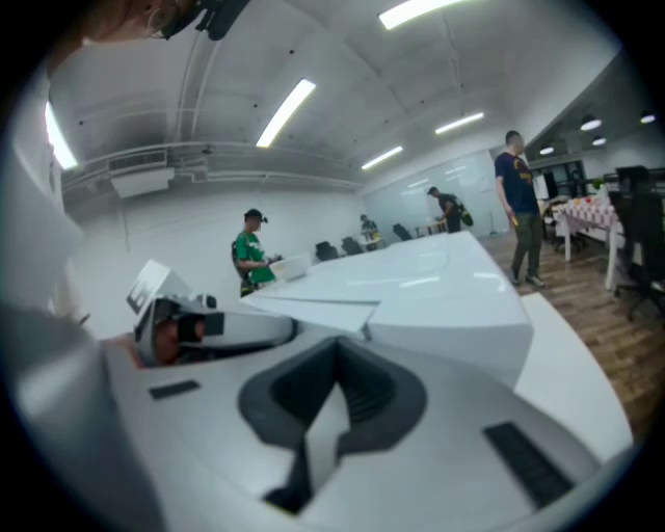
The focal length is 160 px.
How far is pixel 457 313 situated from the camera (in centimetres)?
7.3

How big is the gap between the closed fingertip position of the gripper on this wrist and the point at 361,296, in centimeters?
5.5

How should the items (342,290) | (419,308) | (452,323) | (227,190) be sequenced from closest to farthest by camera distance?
(452,323)
(419,308)
(342,290)
(227,190)

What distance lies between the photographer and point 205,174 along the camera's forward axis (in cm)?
208.1

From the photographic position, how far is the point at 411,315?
0.090m

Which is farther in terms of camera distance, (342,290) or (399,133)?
(399,133)

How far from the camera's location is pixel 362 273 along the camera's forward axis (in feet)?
0.752

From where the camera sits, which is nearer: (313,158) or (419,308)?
(419,308)

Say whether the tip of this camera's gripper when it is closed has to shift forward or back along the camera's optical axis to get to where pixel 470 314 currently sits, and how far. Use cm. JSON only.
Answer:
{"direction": "back", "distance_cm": 3.9}

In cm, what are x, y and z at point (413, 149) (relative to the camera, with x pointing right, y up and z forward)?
(242.0, 349.6, 399.7)

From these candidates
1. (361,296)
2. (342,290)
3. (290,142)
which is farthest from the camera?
(290,142)

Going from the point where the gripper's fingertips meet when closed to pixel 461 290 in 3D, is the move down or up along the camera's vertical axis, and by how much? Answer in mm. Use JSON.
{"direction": "up", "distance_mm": 32}

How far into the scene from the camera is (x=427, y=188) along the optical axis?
412.9 centimetres

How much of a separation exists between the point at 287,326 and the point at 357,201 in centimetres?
610.4

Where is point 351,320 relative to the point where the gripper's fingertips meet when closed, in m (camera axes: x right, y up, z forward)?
(0.019, 0.006, 0.010)

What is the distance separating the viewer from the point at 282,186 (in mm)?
3583

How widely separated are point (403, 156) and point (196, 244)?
593.2cm

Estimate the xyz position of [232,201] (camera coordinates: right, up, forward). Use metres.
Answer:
(-2.084, 1.199, 2.704)

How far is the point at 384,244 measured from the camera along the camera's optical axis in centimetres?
411.7

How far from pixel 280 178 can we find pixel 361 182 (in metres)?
3.476

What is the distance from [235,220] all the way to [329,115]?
307.3 centimetres

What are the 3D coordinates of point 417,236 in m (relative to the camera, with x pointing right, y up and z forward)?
(2.551, 0.758, 4.551)

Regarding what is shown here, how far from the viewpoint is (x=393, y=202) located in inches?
196.83

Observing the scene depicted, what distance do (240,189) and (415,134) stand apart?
5.141m

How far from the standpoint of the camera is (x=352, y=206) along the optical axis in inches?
213.60

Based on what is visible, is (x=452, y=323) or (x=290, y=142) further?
(x=290, y=142)

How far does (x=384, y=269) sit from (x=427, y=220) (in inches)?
203.96
